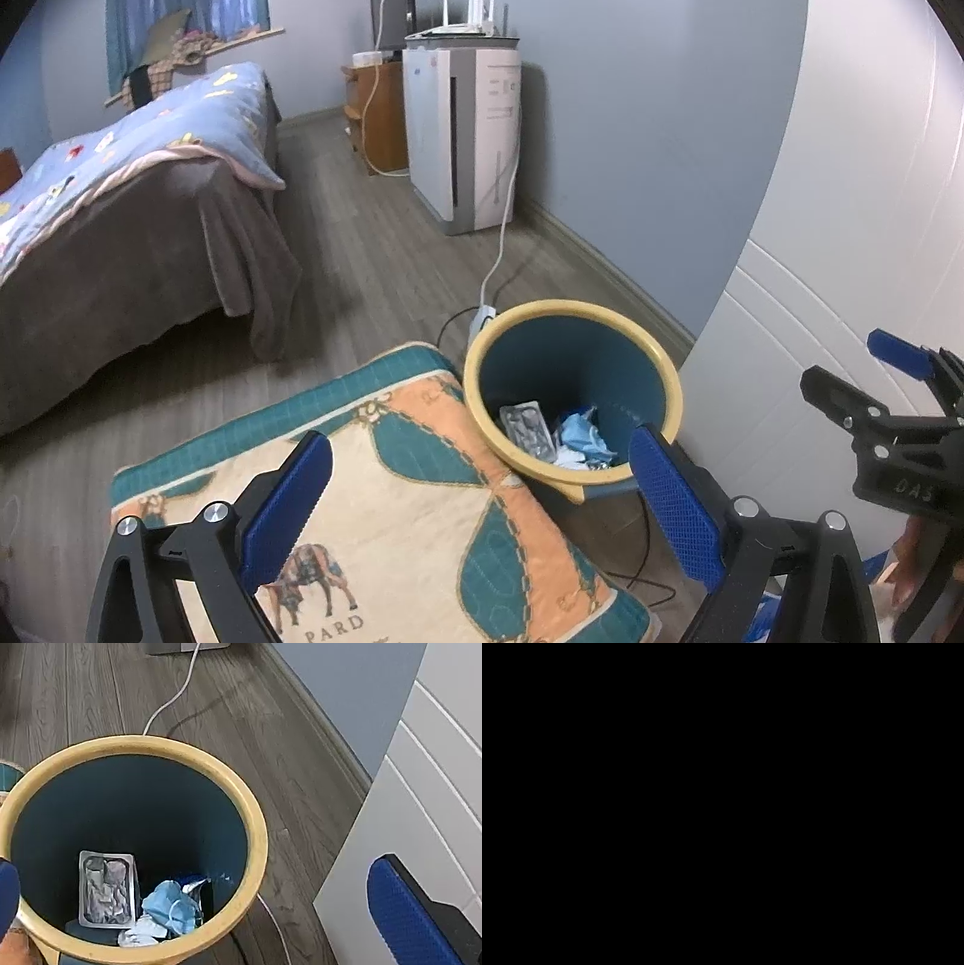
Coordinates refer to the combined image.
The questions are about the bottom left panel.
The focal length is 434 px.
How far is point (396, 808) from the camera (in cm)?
39.1
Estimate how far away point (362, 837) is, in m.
0.46
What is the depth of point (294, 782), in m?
0.82
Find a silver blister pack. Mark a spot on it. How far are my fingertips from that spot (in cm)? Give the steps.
Where the fingertips would meet: pixel (196, 864), depth ≈ 12.9 cm
Silver blister pack: pixel (107, 889), depth ≈ 49.5 cm
Ahead = object depth - fingertip depth = 49.5 - 12.9 = 36.6 cm
Right of the fingertips ≈ -10.3 cm
Down from the fingertips ≈ 13.8 cm
Total distance = √(ahead² + right² + down²) = √(36.6² + (-10.3)² + 13.8²) = 40.4 cm
